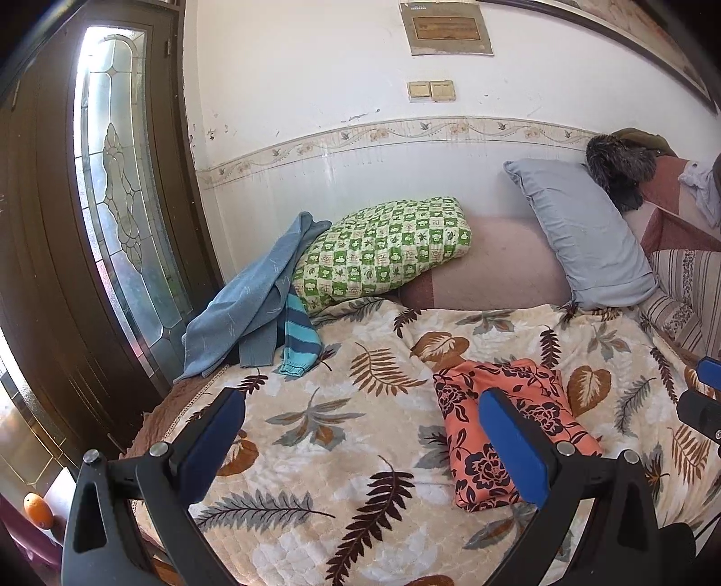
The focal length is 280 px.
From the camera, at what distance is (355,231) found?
0.791 metres

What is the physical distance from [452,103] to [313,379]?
103.2 centimetres

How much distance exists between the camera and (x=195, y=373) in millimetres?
609

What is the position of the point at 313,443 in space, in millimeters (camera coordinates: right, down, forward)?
(-75, 217, 413)

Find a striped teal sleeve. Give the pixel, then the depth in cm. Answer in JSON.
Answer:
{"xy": [300, 343], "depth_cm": 66.7}

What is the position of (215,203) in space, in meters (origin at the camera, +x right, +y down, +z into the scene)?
(-0.689, -0.509, 1.124)

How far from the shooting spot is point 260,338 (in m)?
0.664

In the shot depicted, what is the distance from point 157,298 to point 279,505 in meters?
0.923

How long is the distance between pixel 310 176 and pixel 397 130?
39.2cm

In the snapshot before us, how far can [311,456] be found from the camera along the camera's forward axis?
37.9cm

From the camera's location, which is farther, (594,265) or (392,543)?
(594,265)

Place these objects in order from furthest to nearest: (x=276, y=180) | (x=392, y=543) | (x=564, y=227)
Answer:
(x=276, y=180) → (x=564, y=227) → (x=392, y=543)

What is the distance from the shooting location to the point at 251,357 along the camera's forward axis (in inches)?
25.23

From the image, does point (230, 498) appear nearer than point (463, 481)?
No

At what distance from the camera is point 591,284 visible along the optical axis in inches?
21.48

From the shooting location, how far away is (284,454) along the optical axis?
398mm

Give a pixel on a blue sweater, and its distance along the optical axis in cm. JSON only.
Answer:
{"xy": [244, 311], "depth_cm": 63.0}

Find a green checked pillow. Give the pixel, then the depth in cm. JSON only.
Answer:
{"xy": [383, 253], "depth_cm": 72.0}

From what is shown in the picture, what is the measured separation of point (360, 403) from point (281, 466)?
0.625 ft

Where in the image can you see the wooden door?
[113,217]

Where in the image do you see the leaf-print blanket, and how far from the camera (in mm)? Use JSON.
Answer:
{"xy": [316, 433], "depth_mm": 438}

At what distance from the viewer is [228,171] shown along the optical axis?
104.8cm

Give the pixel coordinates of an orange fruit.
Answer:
(38, 510)
